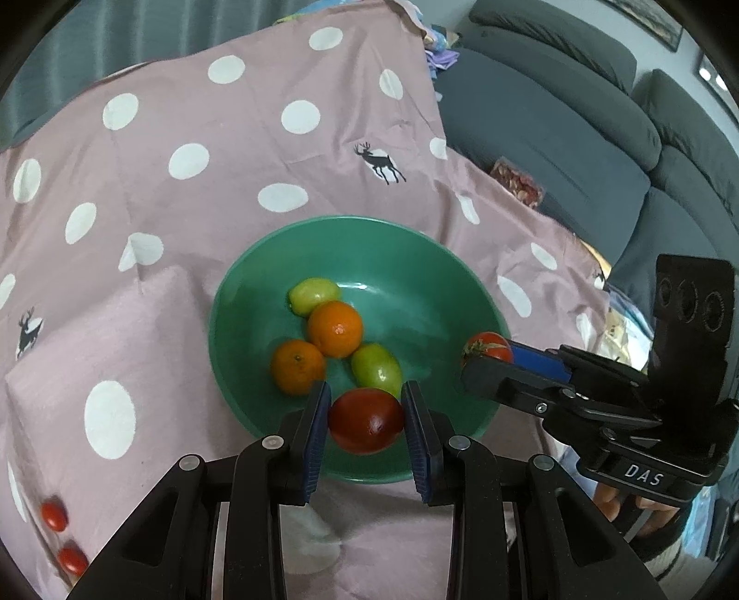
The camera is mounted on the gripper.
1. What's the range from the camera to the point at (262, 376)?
The camera is 20.6 cm from the point at (262, 376).
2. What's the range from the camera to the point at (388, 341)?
The camera is 26.2 cm from the point at (388, 341).
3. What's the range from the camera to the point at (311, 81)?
The camera is 37.4 cm from the point at (311, 81).
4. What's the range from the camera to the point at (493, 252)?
The camera is 40.9 cm from the point at (493, 252).
